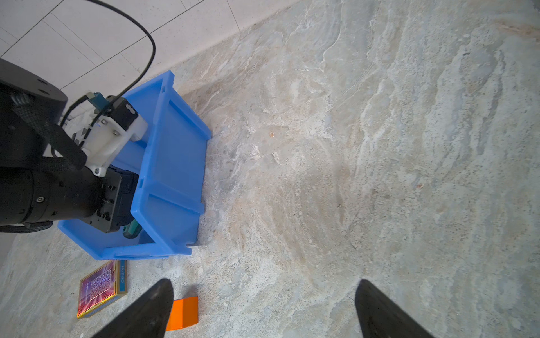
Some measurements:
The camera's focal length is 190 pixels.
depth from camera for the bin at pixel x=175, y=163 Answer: Around 271 millimeters
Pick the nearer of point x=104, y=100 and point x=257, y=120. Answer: Point x=104, y=100
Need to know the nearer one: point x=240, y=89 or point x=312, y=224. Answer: Point x=312, y=224
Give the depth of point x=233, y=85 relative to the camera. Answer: Around 396 millimeters
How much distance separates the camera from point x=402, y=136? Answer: Around 231 millimeters
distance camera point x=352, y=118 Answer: Around 265 millimeters
